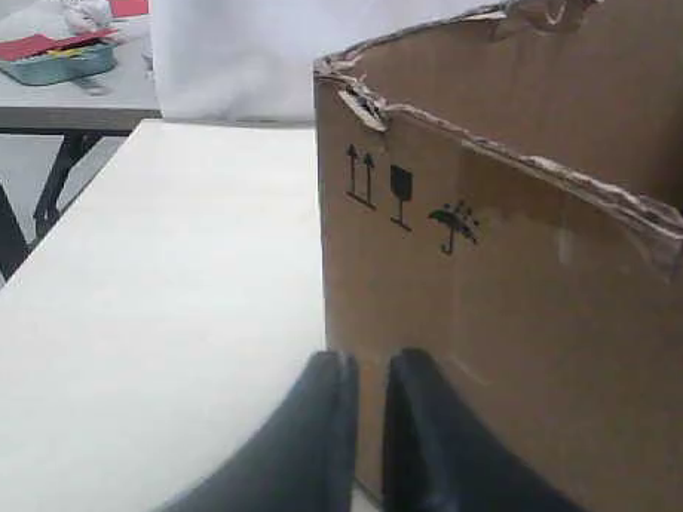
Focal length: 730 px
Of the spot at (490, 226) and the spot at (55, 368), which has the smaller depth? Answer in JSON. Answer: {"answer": "spot at (490, 226)"}
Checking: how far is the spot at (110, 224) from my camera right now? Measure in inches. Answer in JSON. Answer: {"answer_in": 21.9}
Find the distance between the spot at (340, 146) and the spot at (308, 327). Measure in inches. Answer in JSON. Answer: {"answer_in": 8.6}
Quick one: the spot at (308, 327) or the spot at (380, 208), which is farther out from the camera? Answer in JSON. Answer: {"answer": "spot at (308, 327)"}
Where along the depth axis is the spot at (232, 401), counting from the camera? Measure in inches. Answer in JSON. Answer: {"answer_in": 15.4}
